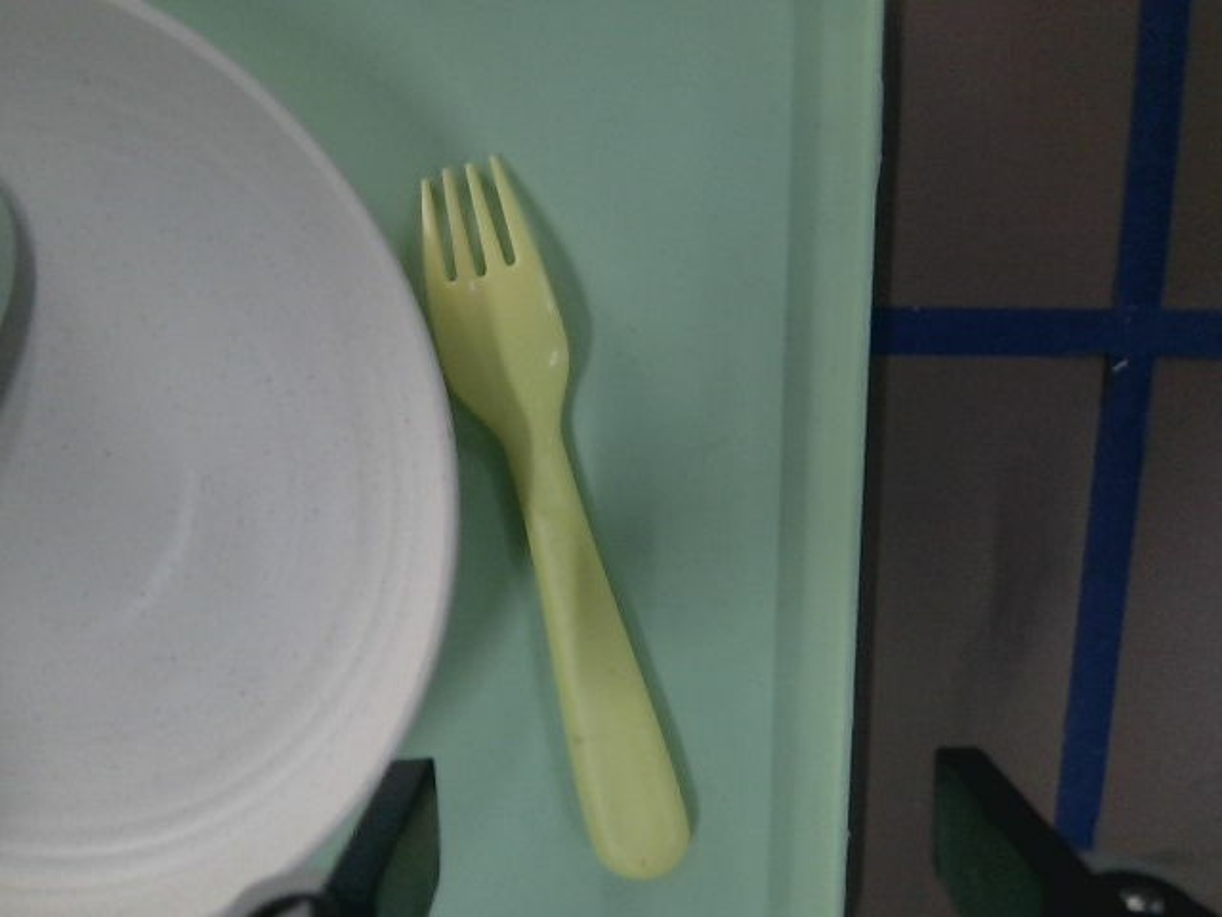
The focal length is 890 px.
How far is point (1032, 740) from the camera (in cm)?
19.5
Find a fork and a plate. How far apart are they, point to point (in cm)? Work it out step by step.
Fork: pixel (503, 344), depth ≈ 18.1 cm
Plate: pixel (226, 444), depth ≈ 18.8 cm
Difference in the image plane ≈ 6.3 cm
Depth difference = 18.8 − 18.1 = 0.7 cm
Distance = √(difference in the image plane² + depth difference²) = √(6.3² + 0.7²) = 6.3 cm
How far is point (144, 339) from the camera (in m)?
0.185
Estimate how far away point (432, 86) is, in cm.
17.7
